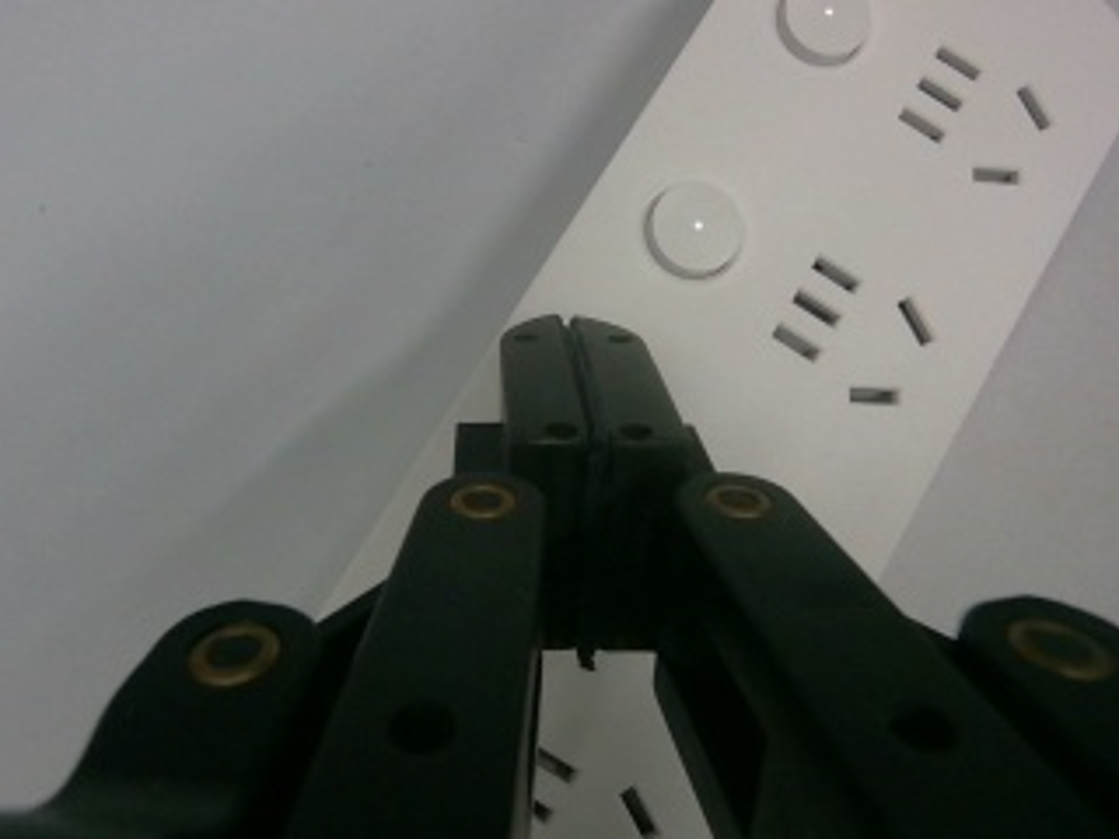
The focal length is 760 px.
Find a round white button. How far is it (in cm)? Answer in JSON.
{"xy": [690, 228], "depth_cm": 11.7}
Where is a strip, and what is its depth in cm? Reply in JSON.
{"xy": [896, 228], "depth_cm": 12.1}
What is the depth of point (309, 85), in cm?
14.9
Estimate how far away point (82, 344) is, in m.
0.140
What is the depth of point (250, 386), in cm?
14.1
